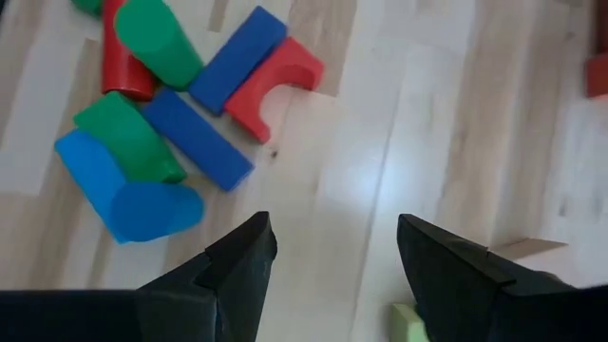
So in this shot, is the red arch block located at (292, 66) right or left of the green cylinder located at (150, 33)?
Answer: right
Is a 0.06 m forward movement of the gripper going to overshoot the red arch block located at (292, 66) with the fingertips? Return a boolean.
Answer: False
